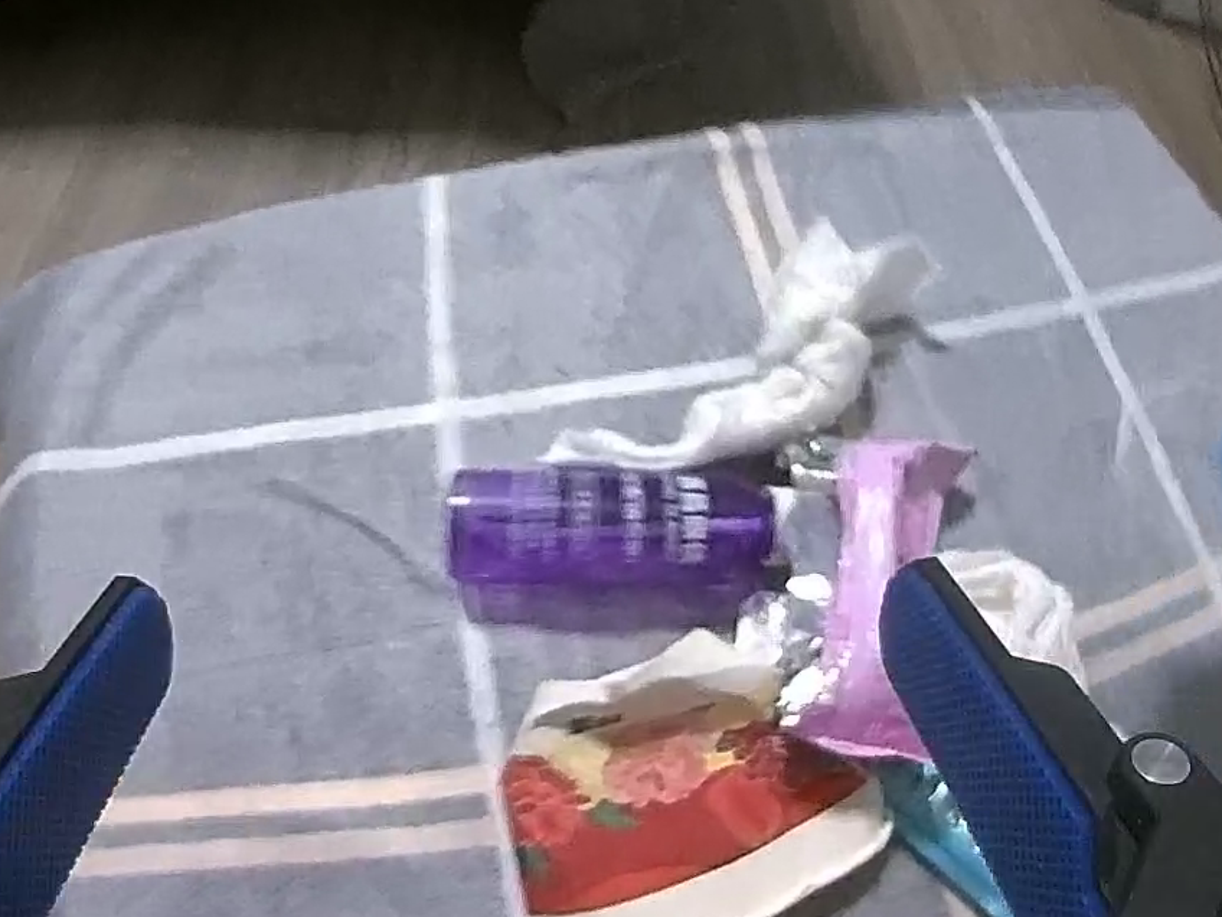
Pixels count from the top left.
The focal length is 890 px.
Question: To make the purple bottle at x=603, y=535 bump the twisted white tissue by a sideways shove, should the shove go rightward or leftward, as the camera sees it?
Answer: rightward

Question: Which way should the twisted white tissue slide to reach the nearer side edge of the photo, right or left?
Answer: right

